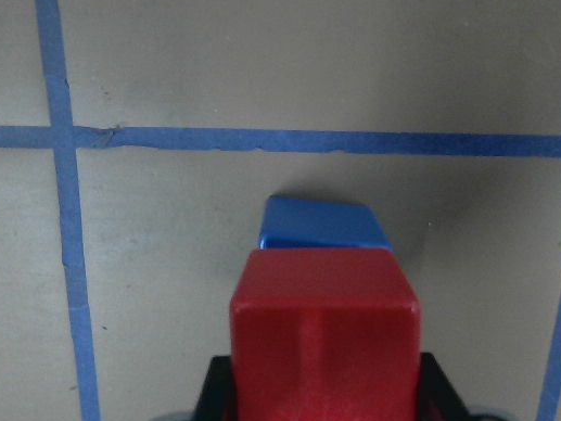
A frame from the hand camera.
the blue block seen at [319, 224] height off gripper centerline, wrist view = 4.3 cm up.
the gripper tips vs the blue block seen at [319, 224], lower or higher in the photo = Lower.
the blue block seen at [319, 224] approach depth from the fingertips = 4.6 cm.
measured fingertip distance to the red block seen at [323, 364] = 2.7 cm.
